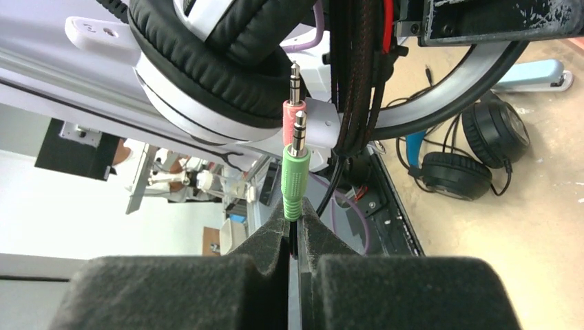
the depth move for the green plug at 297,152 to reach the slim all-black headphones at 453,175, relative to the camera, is farther
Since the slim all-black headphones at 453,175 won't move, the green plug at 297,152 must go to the right in the image to meet it.
